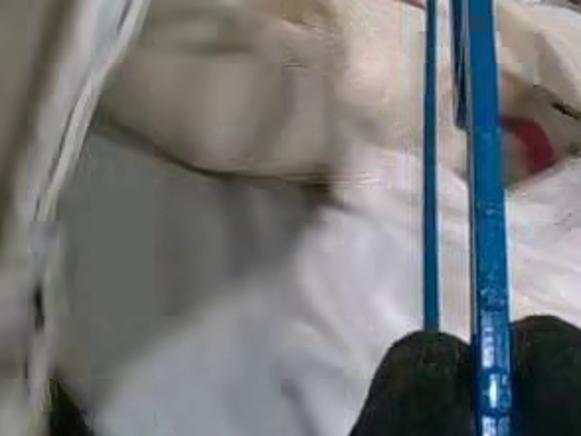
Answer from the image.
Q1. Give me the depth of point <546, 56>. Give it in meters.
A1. 0.400 metres

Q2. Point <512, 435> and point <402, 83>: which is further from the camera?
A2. Point <402, 83>

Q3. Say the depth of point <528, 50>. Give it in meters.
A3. 0.398 metres

